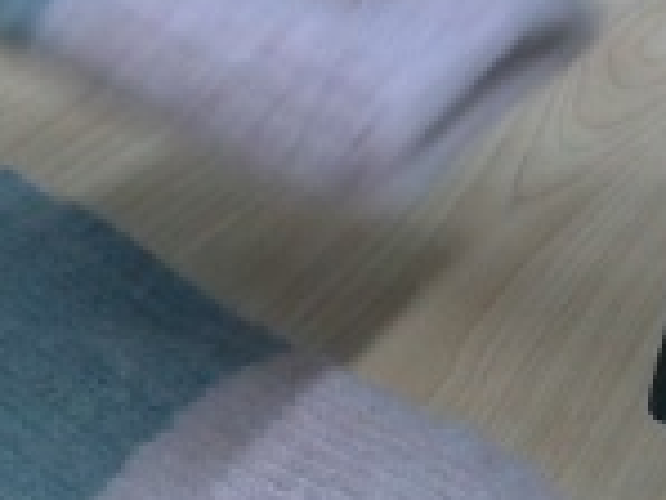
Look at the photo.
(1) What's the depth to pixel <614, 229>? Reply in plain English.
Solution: The estimated depth of pixel <614, 229> from the camera is 24.6 centimetres.
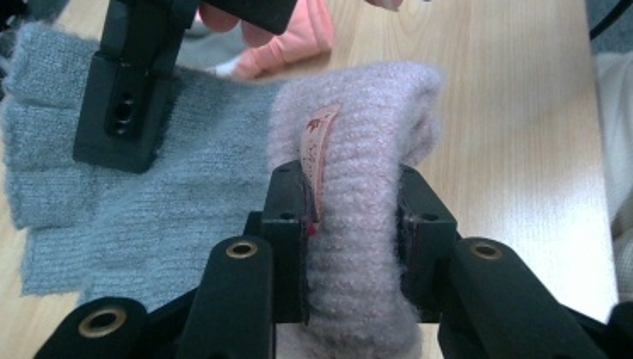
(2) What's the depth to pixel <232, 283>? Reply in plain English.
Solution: The estimated depth of pixel <232, 283> from the camera is 6.2 centimetres.
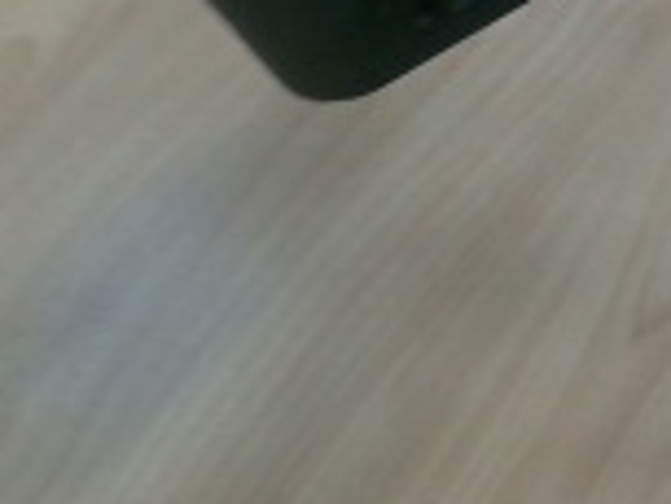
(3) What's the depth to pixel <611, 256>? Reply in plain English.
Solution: The estimated depth of pixel <611, 256> from the camera is 31.7 centimetres.
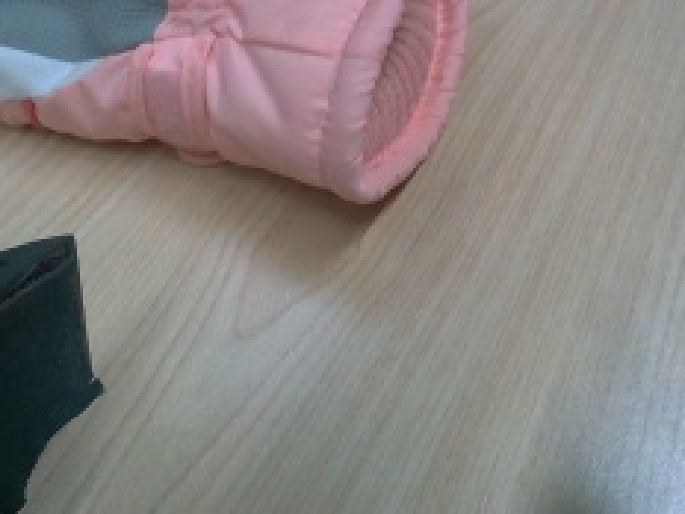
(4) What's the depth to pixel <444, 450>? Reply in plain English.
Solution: The estimated depth of pixel <444, 450> from the camera is 11.9 centimetres.
